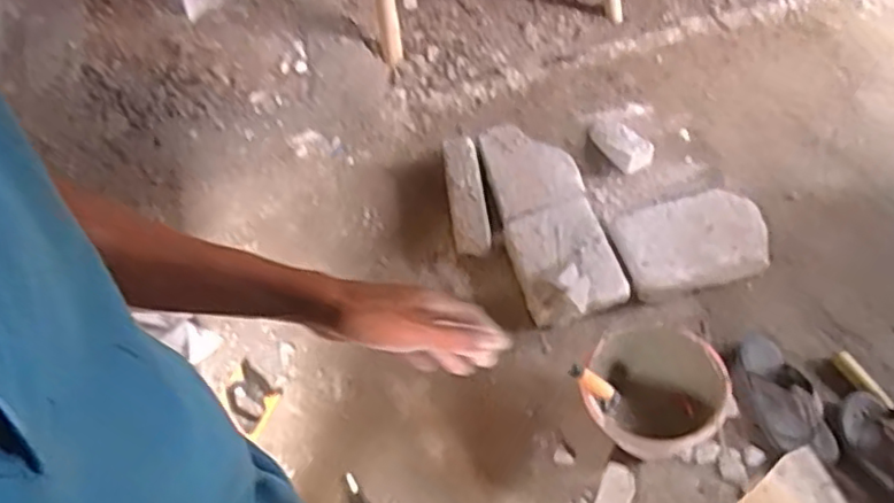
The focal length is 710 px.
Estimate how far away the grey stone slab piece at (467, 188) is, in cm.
168.5
